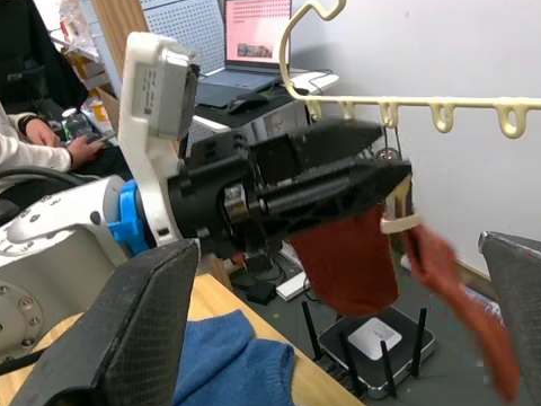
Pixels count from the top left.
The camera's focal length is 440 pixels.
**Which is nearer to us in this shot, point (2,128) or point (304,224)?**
point (304,224)

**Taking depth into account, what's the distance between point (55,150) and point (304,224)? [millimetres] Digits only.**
1029

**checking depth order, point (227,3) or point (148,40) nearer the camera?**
point (148,40)

